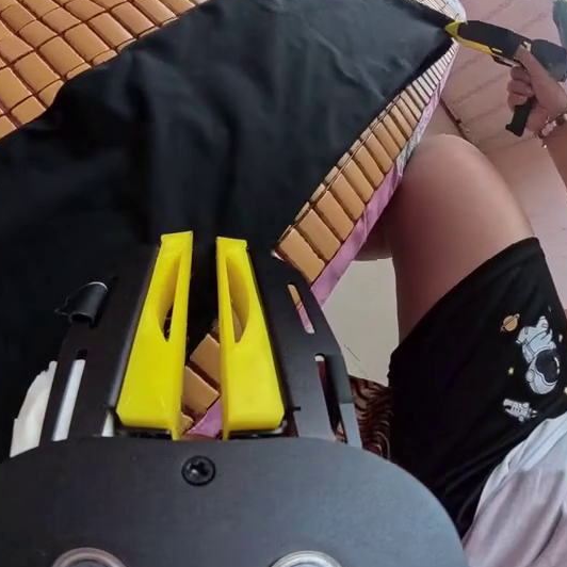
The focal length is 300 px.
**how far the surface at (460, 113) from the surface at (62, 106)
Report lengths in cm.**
173.6 cm.

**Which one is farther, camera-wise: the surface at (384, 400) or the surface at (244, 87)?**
The surface at (384, 400).

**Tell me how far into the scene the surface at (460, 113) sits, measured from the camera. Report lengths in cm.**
127.6 cm.

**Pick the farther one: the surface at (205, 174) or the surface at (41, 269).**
The surface at (205, 174).

